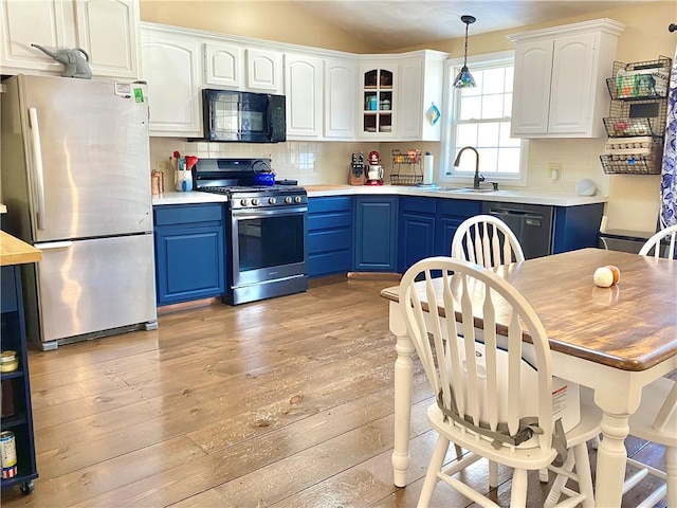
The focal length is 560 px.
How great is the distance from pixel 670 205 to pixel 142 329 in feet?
11.7

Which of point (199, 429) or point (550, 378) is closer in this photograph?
point (550, 378)

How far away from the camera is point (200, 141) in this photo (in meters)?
4.53

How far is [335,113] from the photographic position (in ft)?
17.0

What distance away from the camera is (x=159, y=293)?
392cm

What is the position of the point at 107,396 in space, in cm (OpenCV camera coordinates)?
(-112, 69, 274)

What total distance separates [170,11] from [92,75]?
128cm

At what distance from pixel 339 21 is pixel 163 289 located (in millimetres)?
3035

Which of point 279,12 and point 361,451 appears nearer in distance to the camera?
point 361,451

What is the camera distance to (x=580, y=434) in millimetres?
1541

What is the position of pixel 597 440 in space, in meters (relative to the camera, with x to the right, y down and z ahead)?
(1.04, 0.75, 2.27)

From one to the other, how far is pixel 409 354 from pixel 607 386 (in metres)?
0.67

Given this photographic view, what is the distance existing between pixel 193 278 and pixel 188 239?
292mm

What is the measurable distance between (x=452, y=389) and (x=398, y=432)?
45 centimetres

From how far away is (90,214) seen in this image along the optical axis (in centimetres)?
335

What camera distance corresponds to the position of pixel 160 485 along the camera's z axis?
202 centimetres

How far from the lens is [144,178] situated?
355cm

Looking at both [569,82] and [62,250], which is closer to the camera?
[62,250]

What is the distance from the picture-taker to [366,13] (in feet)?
16.4

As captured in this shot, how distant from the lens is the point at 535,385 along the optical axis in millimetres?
1518

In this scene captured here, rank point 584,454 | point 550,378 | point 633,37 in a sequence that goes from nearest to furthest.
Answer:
point 550,378
point 584,454
point 633,37

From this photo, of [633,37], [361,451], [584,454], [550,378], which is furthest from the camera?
[633,37]

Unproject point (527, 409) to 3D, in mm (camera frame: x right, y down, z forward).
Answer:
(503, 413, 1503)
